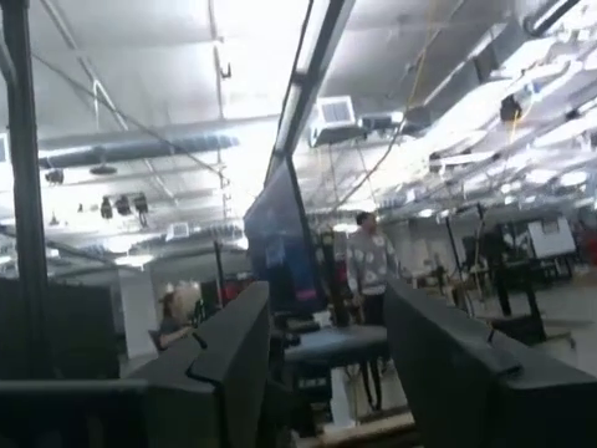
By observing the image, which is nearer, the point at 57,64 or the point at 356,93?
the point at 57,64

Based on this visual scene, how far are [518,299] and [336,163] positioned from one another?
2.82m

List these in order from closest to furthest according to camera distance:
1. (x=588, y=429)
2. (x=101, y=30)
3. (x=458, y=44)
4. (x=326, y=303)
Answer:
1. (x=588, y=429)
2. (x=326, y=303)
3. (x=101, y=30)
4. (x=458, y=44)

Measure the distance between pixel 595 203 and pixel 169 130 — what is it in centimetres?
555.1

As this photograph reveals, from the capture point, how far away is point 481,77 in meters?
4.16

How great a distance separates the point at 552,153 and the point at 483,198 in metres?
1.06

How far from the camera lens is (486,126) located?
506.0 centimetres

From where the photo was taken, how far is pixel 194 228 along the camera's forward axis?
5107 millimetres

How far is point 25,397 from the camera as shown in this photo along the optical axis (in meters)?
0.03

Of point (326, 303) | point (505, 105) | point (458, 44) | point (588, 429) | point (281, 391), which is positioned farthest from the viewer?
point (505, 105)

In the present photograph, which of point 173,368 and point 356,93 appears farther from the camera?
point 356,93

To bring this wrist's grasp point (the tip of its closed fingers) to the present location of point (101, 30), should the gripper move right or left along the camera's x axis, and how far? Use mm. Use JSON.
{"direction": "left", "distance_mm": 1506}

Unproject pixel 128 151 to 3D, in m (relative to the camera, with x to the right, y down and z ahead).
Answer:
(-1.760, -0.753, 4.135)

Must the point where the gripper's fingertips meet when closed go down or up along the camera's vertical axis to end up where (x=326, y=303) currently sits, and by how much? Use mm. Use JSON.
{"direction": "down", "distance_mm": 193}

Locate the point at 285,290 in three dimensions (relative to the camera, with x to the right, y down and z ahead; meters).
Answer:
(-0.041, 0.205, 1.246)

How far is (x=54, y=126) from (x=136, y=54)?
50.37 inches

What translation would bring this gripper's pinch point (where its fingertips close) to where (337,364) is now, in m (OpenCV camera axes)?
(0.105, 0.386, 1.061)

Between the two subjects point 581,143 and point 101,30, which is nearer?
point 101,30

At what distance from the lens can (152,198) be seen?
5.06m

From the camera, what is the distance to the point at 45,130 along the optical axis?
12.667ft

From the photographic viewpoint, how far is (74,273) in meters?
4.81

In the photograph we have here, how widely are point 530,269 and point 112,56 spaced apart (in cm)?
511.4

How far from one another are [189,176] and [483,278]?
3.94 metres

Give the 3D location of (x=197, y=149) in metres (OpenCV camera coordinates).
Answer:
(-1.095, -0.797, 4.335)

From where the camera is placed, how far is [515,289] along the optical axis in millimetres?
5044

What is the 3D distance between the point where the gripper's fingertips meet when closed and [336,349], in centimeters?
112.0

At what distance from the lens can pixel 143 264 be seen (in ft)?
16.25
